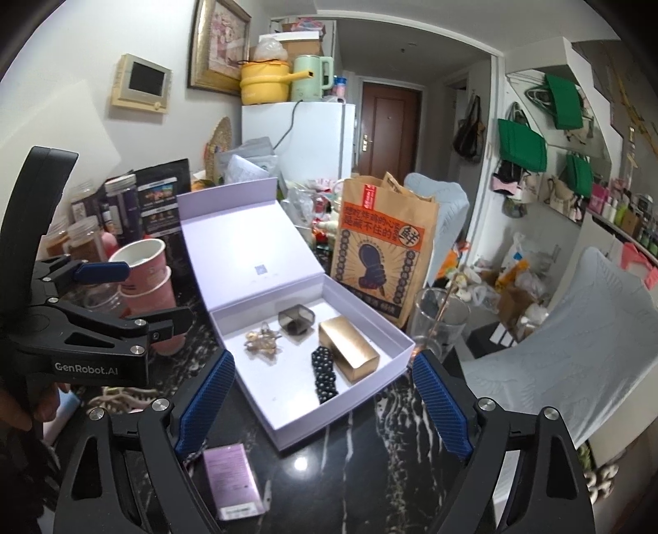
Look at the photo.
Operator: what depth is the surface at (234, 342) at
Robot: 390 mm.
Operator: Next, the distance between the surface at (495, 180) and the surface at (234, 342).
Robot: I'd say 1960 mm.
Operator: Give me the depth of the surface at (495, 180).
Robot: 1456 mm or so.
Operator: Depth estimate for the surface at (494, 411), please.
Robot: Approximately 68 mm.
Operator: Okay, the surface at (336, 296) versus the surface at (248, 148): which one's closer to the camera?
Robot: The surface at (336, 296) is closer.
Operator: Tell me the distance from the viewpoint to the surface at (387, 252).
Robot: Depth: 392 mm.
